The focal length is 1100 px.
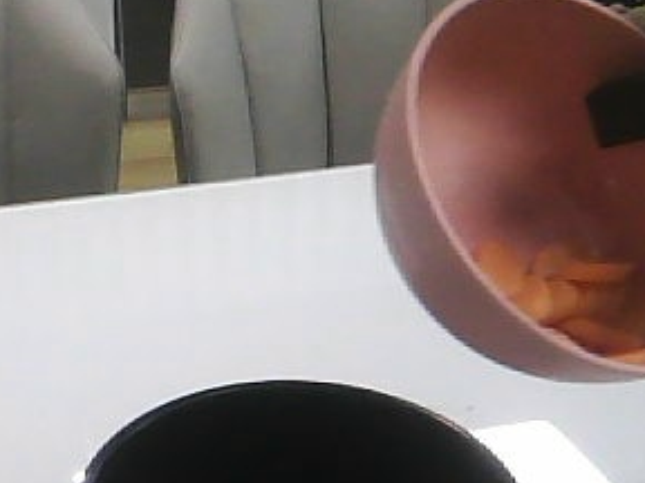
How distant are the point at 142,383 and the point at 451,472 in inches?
9.85

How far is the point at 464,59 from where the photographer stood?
38.3 centimetres

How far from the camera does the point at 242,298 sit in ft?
2.49

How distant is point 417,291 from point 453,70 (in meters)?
0.09

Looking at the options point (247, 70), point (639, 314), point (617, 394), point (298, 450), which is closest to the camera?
point (639, 314)

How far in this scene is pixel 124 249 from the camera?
2.698ft

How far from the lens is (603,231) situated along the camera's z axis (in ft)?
1.29

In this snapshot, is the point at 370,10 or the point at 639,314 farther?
the point at 370,10

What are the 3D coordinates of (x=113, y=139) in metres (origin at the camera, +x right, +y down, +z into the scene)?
(-0.250, -0.122, 1.300)

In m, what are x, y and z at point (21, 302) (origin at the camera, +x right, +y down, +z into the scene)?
(-0.207, 0.042, 0.739)

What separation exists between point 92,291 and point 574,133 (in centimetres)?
44.3

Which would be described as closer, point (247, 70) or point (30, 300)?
point (30, 300)

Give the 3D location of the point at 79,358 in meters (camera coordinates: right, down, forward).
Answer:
(-0.152, 0.074, 0.676)

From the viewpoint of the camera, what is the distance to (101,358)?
0.68 metres

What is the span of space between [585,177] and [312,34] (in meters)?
1.09

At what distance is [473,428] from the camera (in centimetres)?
62.2

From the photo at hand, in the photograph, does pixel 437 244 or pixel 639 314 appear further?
pixel 639 314

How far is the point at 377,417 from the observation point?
479 millimetres

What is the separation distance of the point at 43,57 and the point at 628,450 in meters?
0.91

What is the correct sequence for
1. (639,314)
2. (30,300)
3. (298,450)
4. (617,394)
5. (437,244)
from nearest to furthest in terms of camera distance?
(437,244) < (639,314) < (298,450) < (617,394) < (30,300)

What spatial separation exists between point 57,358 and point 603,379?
422mm

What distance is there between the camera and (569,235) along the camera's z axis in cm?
39.5

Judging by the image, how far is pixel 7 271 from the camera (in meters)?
0.78
